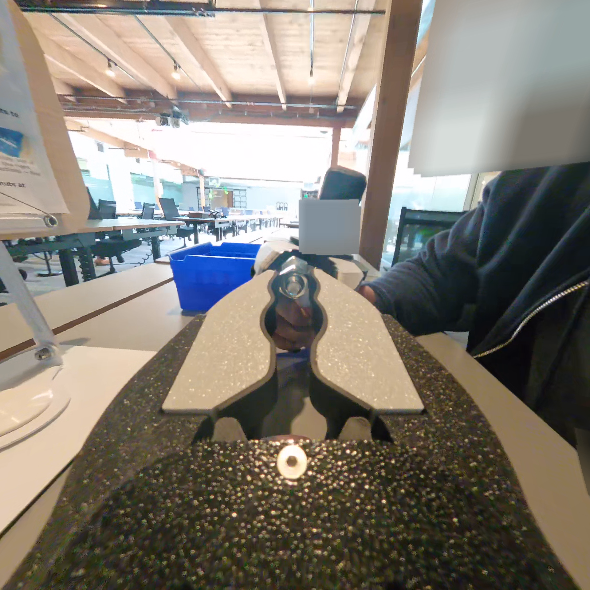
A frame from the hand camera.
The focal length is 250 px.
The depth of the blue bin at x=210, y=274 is 0.420 metres.
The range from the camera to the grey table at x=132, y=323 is 0.391 metres.
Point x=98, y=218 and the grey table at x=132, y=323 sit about 3.266 metres from each other.
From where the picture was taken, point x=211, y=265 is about 0.414 metres away.
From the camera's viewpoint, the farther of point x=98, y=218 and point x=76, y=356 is point x=98, y=218.
